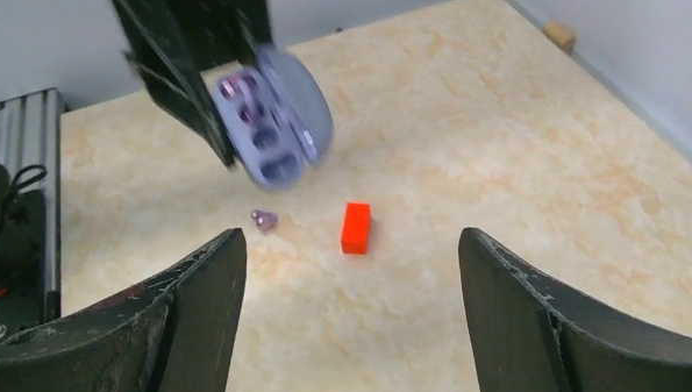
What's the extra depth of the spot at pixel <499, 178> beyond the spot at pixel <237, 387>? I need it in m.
0.116
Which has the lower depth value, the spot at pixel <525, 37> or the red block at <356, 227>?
red block at <356, 227>
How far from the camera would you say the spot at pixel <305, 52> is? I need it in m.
0.759
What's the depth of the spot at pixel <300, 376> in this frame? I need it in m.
0.464
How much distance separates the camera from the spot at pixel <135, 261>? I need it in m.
0.557
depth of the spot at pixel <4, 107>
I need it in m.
0.737
